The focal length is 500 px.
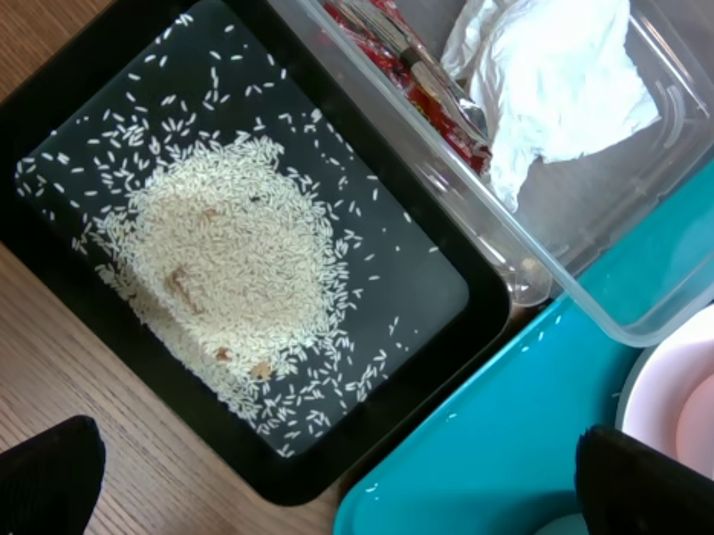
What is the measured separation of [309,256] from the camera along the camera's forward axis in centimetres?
31.2

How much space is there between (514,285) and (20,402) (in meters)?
0.323

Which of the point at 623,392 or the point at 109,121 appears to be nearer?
the point at 109,121

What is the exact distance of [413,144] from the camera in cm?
30.2

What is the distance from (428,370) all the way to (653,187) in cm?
19.2

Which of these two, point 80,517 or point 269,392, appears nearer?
point 80,517

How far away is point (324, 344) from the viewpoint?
0.319 metres

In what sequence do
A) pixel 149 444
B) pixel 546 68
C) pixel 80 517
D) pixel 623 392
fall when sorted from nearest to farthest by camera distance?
pixel 80 517 → pixel 546 68 → pixel 149 444 → pixel 623 392

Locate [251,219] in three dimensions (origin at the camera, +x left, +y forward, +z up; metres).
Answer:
(0.065, 0.305, 0.030)

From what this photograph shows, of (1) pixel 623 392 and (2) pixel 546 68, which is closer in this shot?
(2) pixel 546 68

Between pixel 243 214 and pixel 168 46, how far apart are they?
108mm

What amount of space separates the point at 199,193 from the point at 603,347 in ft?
0.936

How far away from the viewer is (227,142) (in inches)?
11.77

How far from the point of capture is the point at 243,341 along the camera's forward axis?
312 millimetres

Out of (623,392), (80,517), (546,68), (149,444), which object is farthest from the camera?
(623,392)

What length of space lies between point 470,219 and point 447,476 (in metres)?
0.174

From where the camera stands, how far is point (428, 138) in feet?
0.868

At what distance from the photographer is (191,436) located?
0.317m

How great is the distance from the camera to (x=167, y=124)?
0.963ft

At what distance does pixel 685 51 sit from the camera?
328 mm

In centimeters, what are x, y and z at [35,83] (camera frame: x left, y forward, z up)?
(17.1, 25.7, 9.8)

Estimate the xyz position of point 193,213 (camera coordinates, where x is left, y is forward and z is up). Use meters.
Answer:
(0.100, 0.300, 0.033)

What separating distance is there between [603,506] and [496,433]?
0.265 metres
